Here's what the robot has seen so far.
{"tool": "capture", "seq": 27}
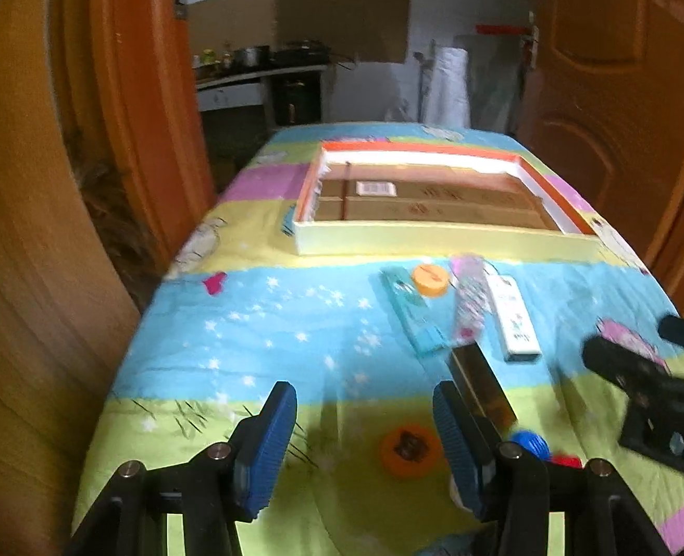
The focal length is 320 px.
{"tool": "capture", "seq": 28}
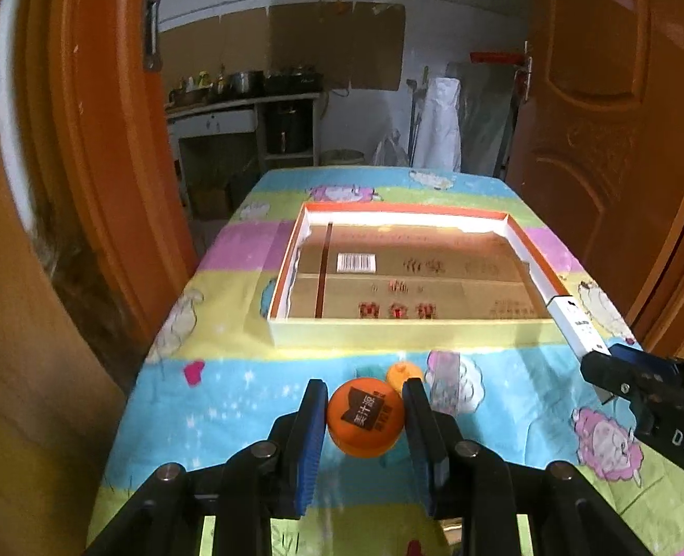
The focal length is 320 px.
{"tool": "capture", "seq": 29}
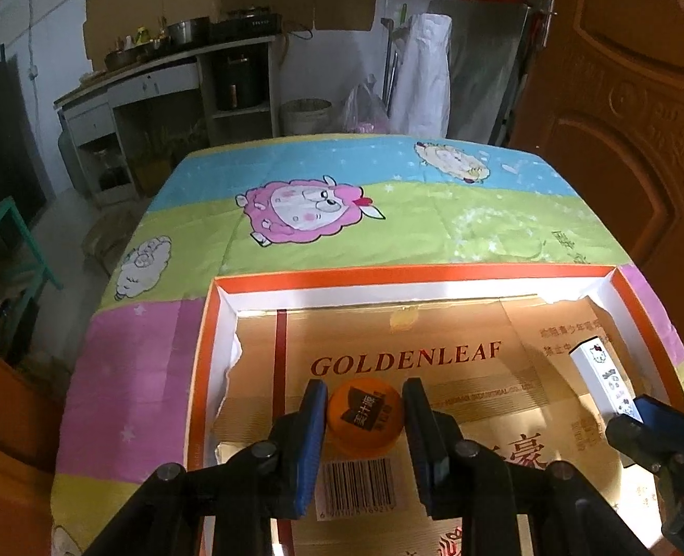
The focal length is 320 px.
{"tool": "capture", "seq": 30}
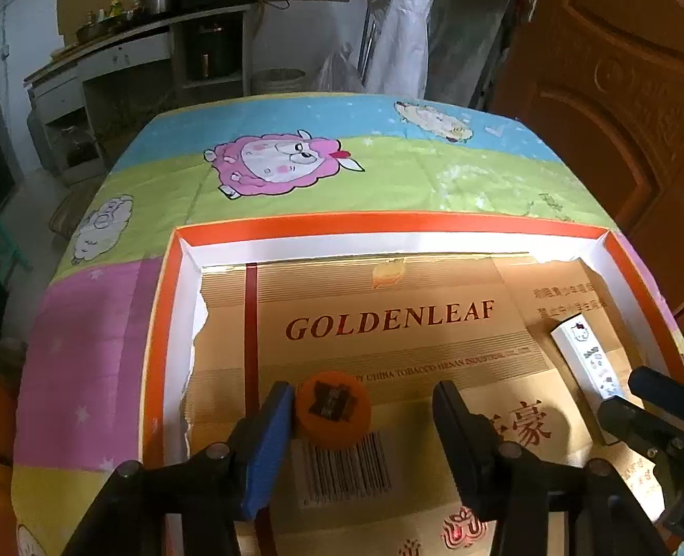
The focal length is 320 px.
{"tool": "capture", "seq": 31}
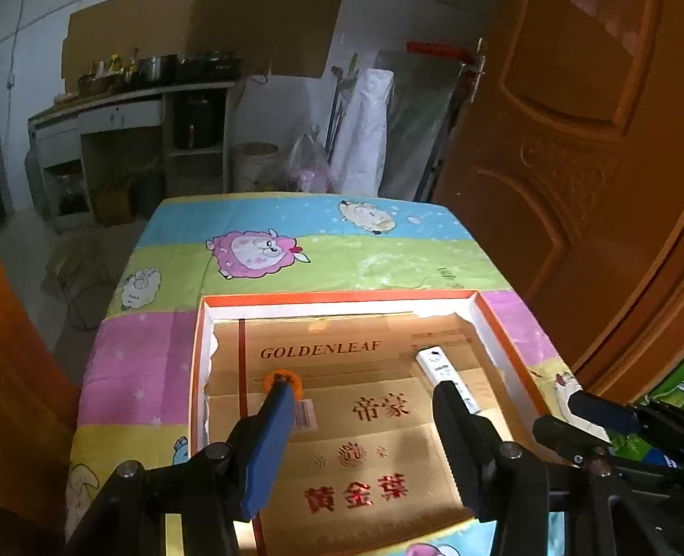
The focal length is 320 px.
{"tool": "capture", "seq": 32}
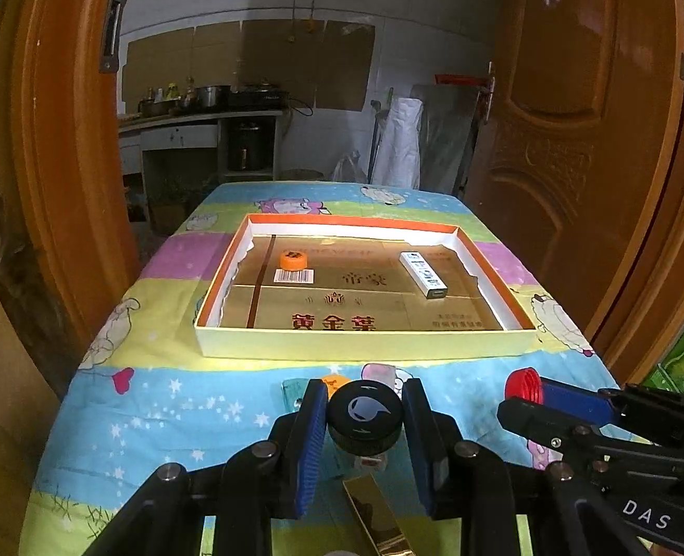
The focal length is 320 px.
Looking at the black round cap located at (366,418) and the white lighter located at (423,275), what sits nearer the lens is the black round cap.
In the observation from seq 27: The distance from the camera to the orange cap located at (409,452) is 0.14 meters.
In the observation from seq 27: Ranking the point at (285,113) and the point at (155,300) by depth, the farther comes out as the point at (285,113).
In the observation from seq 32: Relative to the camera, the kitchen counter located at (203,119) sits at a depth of 1.47 meters.
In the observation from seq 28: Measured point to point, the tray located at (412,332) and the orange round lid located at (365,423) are 0.16 meters apart.
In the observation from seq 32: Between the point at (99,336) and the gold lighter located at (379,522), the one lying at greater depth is the point at (99,336).
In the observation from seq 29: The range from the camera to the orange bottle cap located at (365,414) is 0.10 meters.
